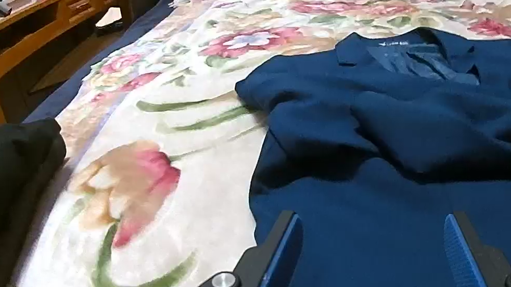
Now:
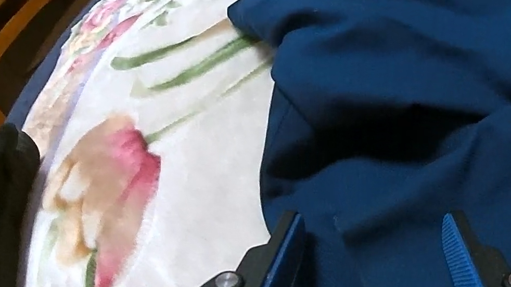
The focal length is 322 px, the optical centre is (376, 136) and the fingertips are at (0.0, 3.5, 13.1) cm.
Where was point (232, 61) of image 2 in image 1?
[236, 120]
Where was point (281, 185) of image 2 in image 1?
[262, 189]
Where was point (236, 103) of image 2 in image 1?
[237, 145]
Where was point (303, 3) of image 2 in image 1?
[290, 86]
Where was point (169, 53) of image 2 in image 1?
[188, 107]
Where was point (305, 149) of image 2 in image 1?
[283, 169]
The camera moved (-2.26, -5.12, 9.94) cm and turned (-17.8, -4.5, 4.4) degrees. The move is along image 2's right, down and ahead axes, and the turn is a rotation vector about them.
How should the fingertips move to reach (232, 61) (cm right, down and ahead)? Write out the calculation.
Same point in image 1: (236, 120)
Lens distortion: too large to triangulate
Depth ~ 22.6 cm
Right of the camera ~ -11.1 cm
Down from the camera ~ -5.8 cm
Offset = (right, down, depth) - fingertips = (-11.1, -5.8, 22.6) - (0.0, 3.5, 13.1) = (-11.1, -9.3, 9.5) cm
Between the fingers? no
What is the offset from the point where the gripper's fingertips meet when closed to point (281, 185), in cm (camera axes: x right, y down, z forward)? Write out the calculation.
Same point in image 1: (262, 189)
Lens distortion: small
Corrected for the turn = (262, 189) rotated by (17.8, 4.5, -4.4) degrees = (291, 96)
Disparity in y = 96 - 185 = -89 px
Pixels from centre = 96 - 136 = -40 px
Depth = (focal length * move down - pixels from centre * move ahead) / disparity = (322 * (-5.12) - (-40) * 9.94) / (-89) = (-1648.64 - (-397.6)) / (-89) = -1251.04 / (-89) = 14.1 cm
Right of the camera ~ -4.3 cm
Down from the camera ~ 2.3 cm
Offset = (right, down, depth) - fingertips = (-4.3, 2.3, 14.1) - (0.0, 3.5, 13.1) = (-4.3, -1.2, 1.0) cm
Between the fingers? maybe
